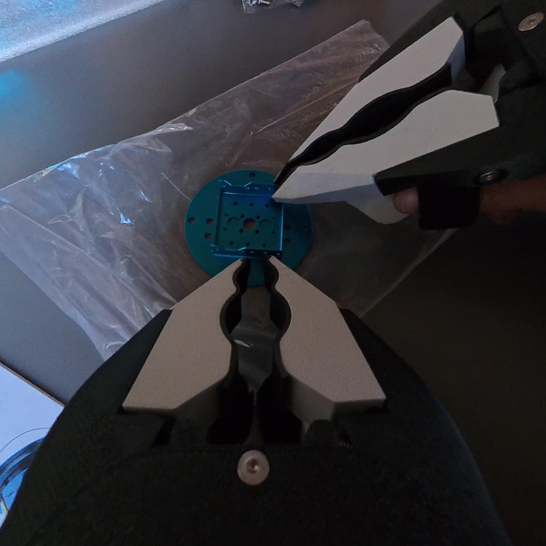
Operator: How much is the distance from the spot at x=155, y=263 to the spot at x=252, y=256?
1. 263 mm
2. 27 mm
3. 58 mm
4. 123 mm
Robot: 3
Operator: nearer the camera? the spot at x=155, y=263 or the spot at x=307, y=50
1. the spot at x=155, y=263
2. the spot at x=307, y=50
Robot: 1
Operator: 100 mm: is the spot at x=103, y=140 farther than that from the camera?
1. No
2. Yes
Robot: 2
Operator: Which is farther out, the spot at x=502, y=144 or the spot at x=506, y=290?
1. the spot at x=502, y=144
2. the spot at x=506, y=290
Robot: 2
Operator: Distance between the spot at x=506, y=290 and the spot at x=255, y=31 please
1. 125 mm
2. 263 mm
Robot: 2
